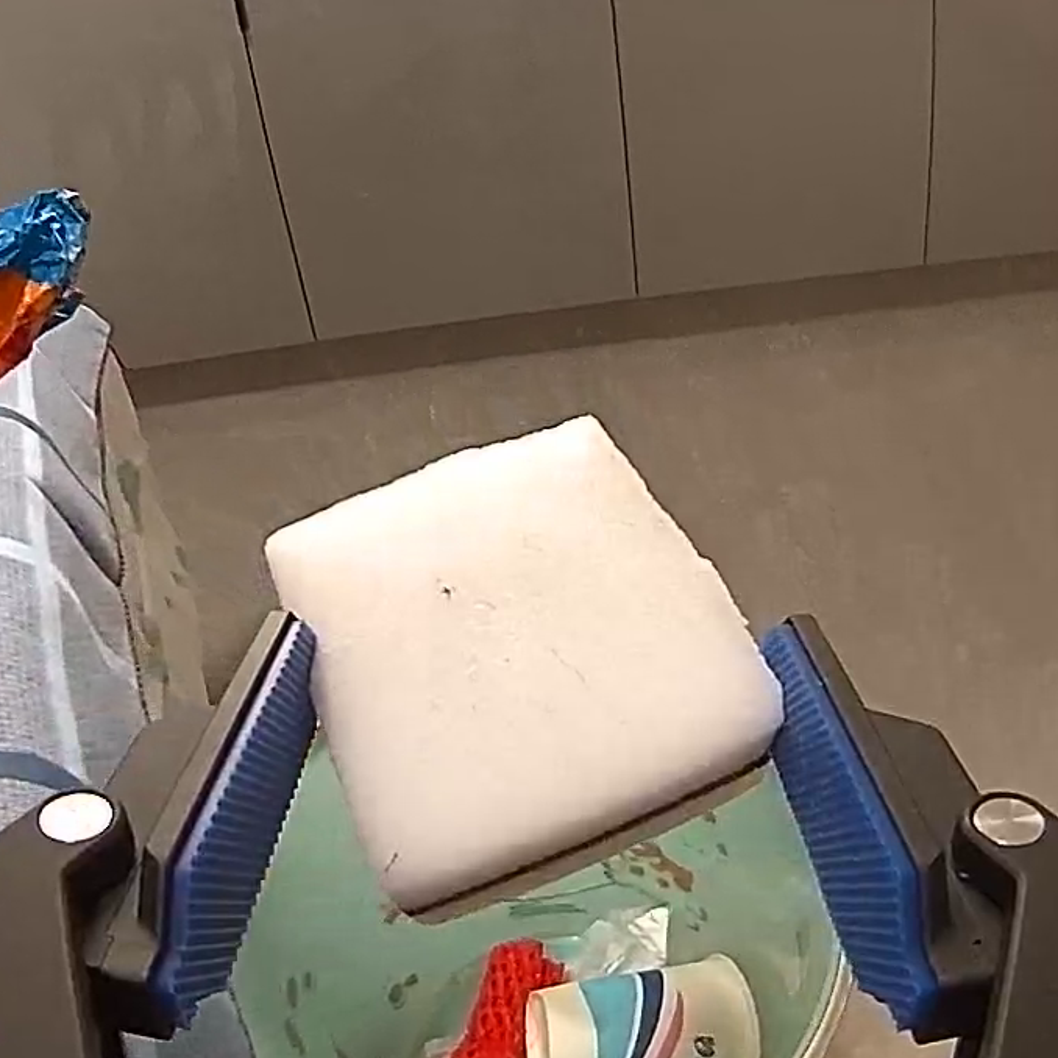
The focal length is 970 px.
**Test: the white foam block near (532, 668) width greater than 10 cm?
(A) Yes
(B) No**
B

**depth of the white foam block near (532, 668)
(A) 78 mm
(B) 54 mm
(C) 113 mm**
C

